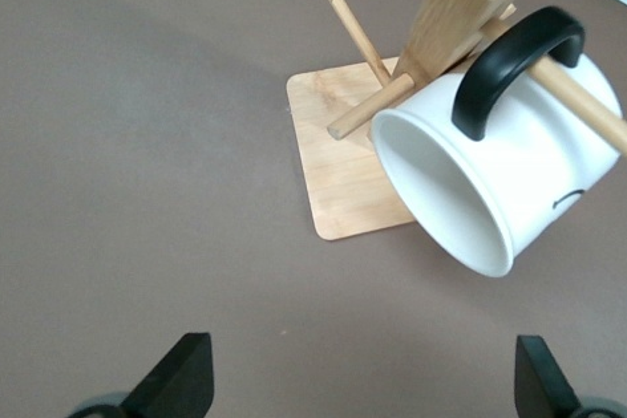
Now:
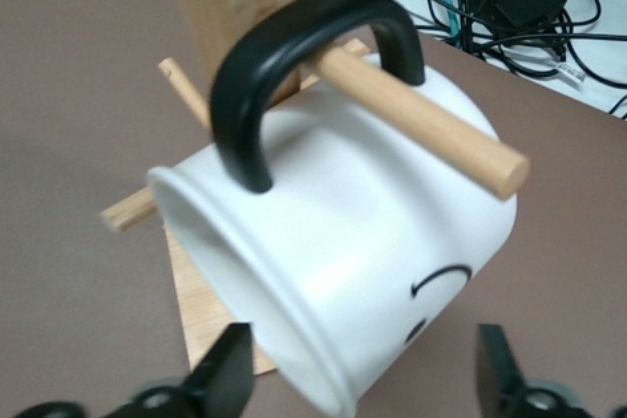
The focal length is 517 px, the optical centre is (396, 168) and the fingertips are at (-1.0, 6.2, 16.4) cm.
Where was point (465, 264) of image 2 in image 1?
[583, 189]
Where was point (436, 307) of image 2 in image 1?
[560, 213]
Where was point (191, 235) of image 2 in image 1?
[387, 148]
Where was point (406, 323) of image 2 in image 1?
[543, 226]
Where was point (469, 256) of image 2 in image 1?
[586, 184]
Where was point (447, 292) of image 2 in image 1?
[568, 205]
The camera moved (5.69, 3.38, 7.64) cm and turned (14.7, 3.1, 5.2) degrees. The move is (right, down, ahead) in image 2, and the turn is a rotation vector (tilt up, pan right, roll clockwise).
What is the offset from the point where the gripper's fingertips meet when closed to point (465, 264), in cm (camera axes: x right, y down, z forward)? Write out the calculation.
Same point in image 1: (583, 189)
Lens distortion: small
Without the rotation = (583, 189) rotated by (-14.7, -3.1, -5.2) degrees = (566, 308)
Disparity in x = 566 - 465 = 101 px
Pixels from centre = 566 - 396 = 170 px
Depth = (focal length · move right - pixels from centre · move ahead) / disparity = (517 · 5.69 - 170 · 7.64) / 101 = (2941.73 - 1298.8) / 101 = 1642.93 / 101 = 16.3 cm
Right of the camera = (x - centre x) · depth / focal length = (465 - 396) · 16.3 / 517 = 2.2 cm
Down from the camera = (y - centre y) · depth / focal length = (264 - 168) · 16.3 / 517 = 3.0 cm
From the fingertips = (right, down, depth) - fingertips = (2.2, 3.0, 16.3) - (-1.0, 6.2, 16.4) = (3.2, -3.2, -0.1) cm
Would closing now pinch that exact spot? no
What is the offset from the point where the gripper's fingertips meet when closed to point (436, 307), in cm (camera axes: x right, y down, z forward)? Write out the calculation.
Same point in image 1: (560, 213)
Lens distortion: small
Without the rotation = (560, 213) rotated by (-14.7, -3.1, -5.2) degrees = (547, 336)
Disparity in x = 547 - 436 = 111 px
Pixels from centre = 547 - 396 = 151 px
Depth = (focal length · move right - pixels from centre · move ahead) / disparity = (517 · 5.69 - 151 · 7.64) / 111 = (2941.73 - 1153.64) / 111 = 1788.09 / 111 = 16.1 cm
Right of the camera = (x - centre x) · depth / focal length = (436 - 396) · 16.1 / 517 = 1.2 cm
Down from the camera = (y - centre y) · depth / focal length = (307 - 168) · 16.1 / 517 = 4.3 cm
From the fingertips = (right, down, depth) - fingertips = (1.2, 4.3, 16.1) - (-1.0, 6.2, 16.4) = (2.2, -1.9, -0.3) cm
Would closing now pinch that exact spot? no
